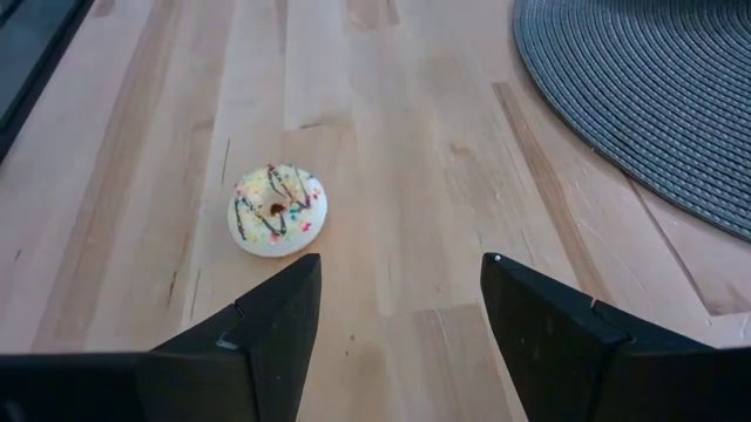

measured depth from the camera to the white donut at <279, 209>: 18.0cm
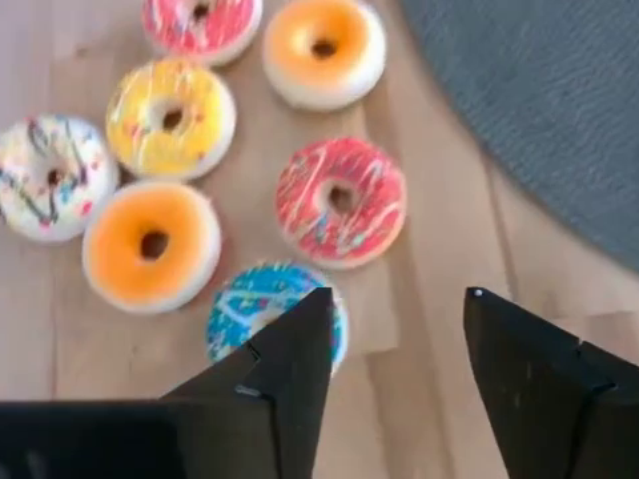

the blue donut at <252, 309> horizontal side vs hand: Left
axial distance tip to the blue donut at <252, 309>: 3.4cm
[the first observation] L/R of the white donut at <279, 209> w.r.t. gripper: Left
